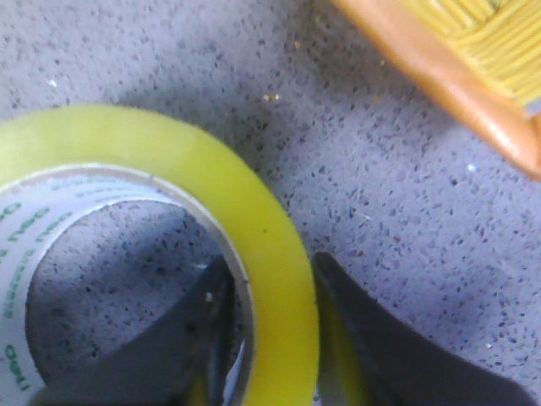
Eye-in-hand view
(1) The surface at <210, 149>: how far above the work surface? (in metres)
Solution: 0.051 meters
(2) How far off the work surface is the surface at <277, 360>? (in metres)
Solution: 0.052 meters
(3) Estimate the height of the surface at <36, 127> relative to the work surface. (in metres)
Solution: 0.055 meters
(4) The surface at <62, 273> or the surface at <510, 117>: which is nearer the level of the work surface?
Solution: The surface at <62, 273>
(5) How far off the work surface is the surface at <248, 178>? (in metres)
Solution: 0.050 meters
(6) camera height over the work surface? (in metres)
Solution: 0.148 meters
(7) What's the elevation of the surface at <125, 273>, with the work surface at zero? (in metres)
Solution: 0.000 meters
